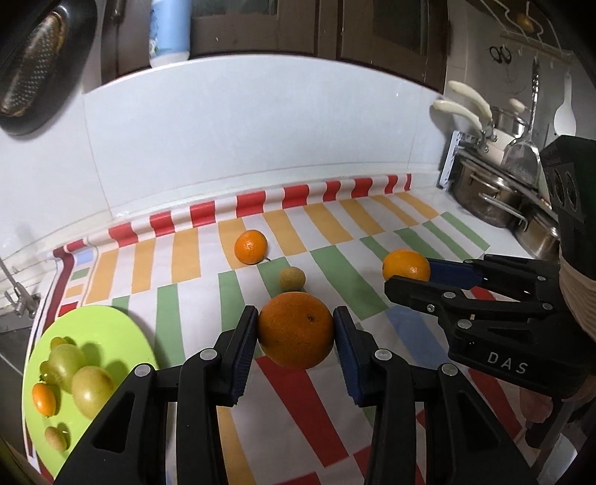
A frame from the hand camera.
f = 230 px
in this photo, which way does the green plate at <110, 341> have to slide to end up at the large orange at <294, 322>: right or left?

Right.

With respect to the dull yellow-green fruit at <292, 278>, what is the relative position of the large orange at <294, 322> along the camera's left/right, up/down and forward/back axes?

Right by 2 mm; down by 6 mm; back by 131 mm.

Is the smaller orange at <251, 243> too wide relative to a 83 mm gripper opening? True or false?

False.

